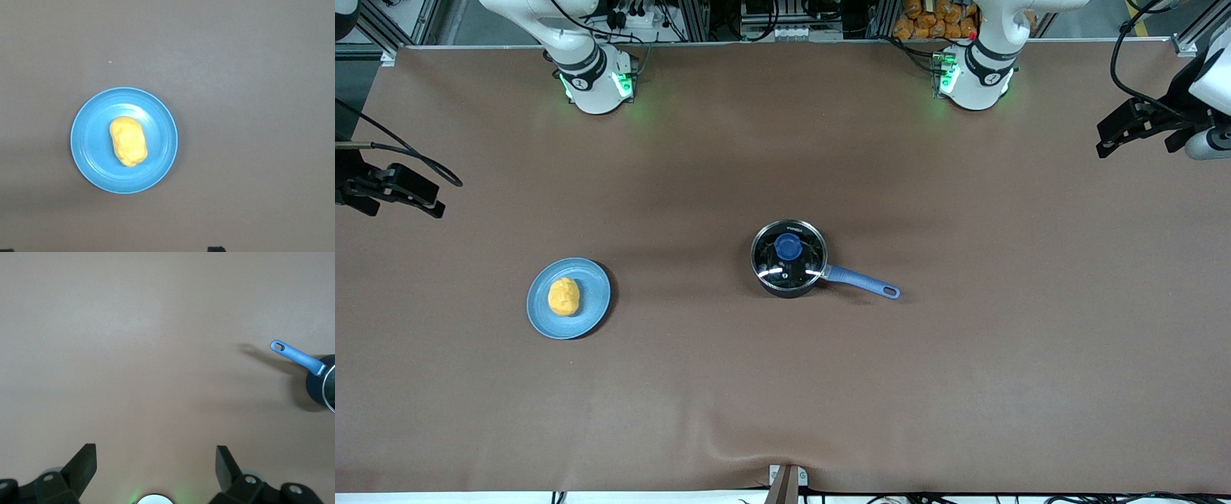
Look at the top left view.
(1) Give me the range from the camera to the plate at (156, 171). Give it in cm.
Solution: ~61.9 centimeters
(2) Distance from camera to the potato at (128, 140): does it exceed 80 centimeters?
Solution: no
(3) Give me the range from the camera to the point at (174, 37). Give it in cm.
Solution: ~61.9 centimeters
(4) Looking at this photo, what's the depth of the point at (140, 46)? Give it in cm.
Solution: ~61.4 centimeters
